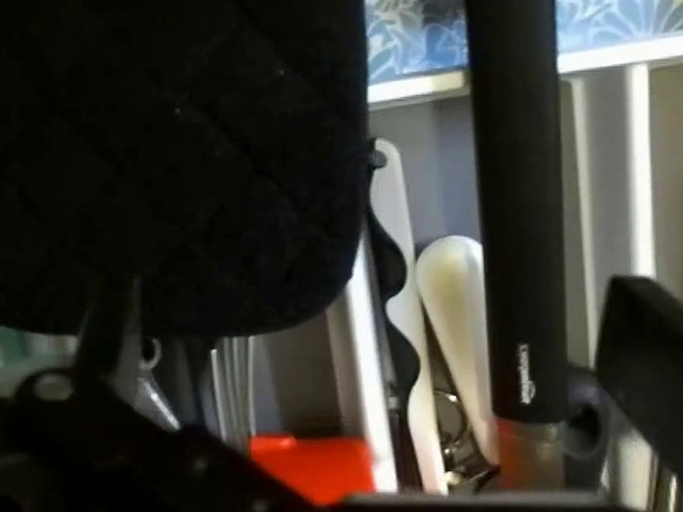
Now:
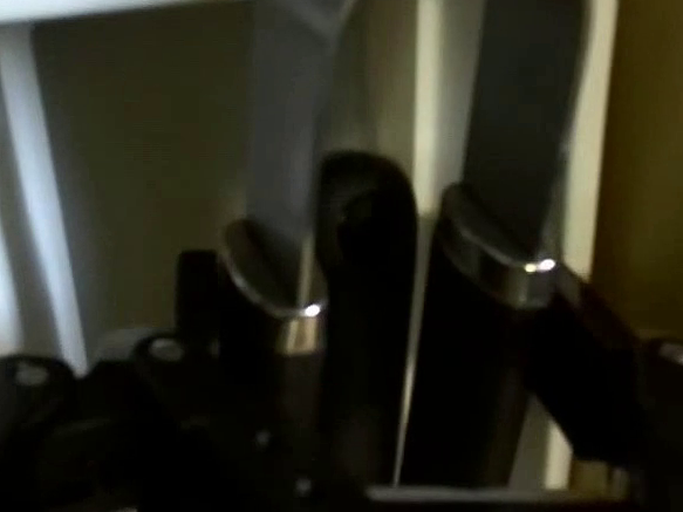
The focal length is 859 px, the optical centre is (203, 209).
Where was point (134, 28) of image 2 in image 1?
out of view
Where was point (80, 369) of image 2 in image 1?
[653, 269]
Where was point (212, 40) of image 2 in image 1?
out of view
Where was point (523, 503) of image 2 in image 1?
on the gripper
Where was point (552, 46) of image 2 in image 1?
out of view
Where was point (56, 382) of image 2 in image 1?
on the gripper
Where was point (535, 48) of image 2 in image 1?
out of view
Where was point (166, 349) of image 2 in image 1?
on the gripper
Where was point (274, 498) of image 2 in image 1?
on the gripper
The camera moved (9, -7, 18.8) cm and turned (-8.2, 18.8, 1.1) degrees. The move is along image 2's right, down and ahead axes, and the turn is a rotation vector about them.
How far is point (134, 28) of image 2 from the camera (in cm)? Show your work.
Match in image 1: out of view, so can't triangulate
Depth by eye ≈ 17.7 cm
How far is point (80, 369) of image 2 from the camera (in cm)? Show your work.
Match in image 1: (653, 269)
Lens distortion: small
Corrected for the turn = (653, 269) rotated by (8.2, -18.8, -1.1) degrees = (336, 140)
Parallax in x = 336 - 80 = 256 px
Pixels from centre = 336 - 203 = 133 px
Depth = (focal length · move right - pixels from centre · move ahead) / parallax = (859 · 9 - 133 · 18.8) / 256 = (7731 - 2500.4) / 256 = 5230.6 / 256 = 20.4 cm
